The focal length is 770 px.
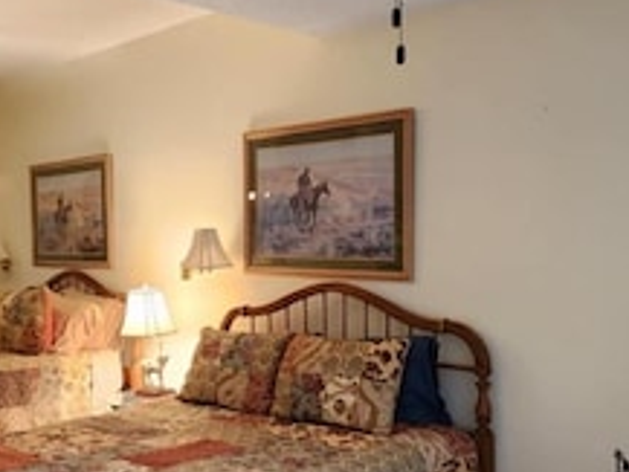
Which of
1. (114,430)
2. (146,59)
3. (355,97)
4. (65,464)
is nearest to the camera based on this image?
(65,464)

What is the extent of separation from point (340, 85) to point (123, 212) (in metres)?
1.78

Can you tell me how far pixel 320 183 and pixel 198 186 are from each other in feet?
2.92

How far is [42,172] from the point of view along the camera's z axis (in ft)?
17.3

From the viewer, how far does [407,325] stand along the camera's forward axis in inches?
135

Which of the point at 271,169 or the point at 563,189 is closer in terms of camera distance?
the point at 563,189

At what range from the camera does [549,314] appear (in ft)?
10.3

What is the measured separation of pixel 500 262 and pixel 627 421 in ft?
2.47

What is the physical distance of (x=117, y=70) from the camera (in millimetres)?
4751

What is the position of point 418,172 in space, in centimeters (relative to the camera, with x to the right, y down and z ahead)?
(43, -28, 345)

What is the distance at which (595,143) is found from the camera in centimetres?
302

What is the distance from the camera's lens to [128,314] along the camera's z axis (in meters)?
4.13

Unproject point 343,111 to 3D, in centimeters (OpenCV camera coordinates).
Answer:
(11, -58, 367)

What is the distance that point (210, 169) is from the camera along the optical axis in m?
4.22

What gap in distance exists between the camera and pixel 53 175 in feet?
17.0

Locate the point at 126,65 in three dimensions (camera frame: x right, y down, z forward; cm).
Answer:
(-120, -106, 469)

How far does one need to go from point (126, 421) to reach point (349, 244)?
130cm

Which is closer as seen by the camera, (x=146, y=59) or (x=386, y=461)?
(x=386, y=461)

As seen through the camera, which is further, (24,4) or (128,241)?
(128,241)

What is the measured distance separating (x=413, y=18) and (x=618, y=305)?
1461 millimetres

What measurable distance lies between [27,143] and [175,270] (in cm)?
192

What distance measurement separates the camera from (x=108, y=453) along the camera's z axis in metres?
2.63

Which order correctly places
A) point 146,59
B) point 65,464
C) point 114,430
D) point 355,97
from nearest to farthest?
point 65,464 < point 114,430 < point 355,97 < point 146,59
